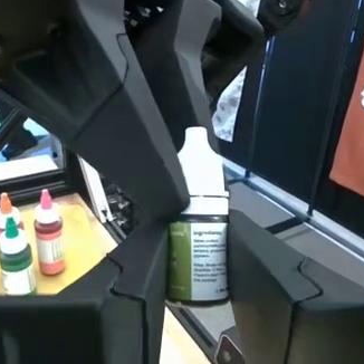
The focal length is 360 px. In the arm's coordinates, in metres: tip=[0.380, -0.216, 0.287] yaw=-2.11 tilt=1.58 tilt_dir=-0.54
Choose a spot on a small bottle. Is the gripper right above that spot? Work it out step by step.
Small bottle: at (199, 235)
Going straight down, the gripper lands at: (198, 229)
Offset right in the picture: about -0.001 m
Offset up in the picture: about -0.012 m
Picture right, in the arm's axes = (cos(yaw), sin(yaw)) = (cos(-2.11), sin(-2.11)) = (-0.513, -0.858)
Picture up, in the arm's axes = (-sin(yaw), cos(yaw)) = (0.858, -0.513)
Move = offset right * picture right + offset up * picture up = -0.001 * (-0.513, -0.858) + (-0.012) * (0.858, -0.513) = (-0.010, 0.007) m
New position = tip + move = (0.380, -0.216) + (-0.010, 0.007) = (0.370, -0.209) m
Distance to move = sqrt((-0.010)^2 + 0.007^2) = 0.012 m
Lined up (within 0.02 m)? 0.012 < 0.02, so yes
